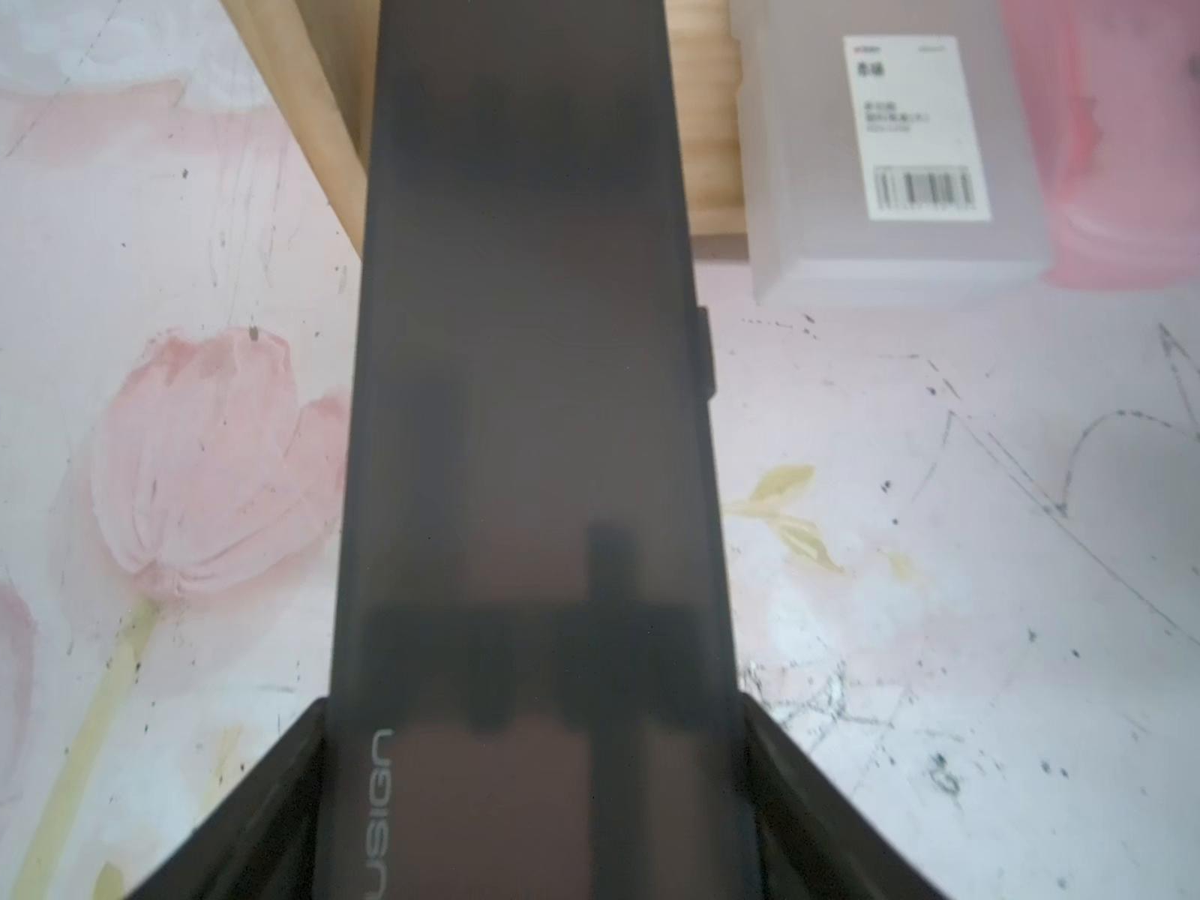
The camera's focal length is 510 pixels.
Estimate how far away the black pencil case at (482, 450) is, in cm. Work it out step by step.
Actual size: about 6.6 cm
Edges: (350, 450), (712, 450)
Size in pixels = 712 - 350 = 362 px
Distance = focal length * actual size / size in pixels = 510 * 6.6 / 362 = 9.3 cm
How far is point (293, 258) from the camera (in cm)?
23.0
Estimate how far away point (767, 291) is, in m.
0.147
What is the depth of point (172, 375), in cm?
21.7
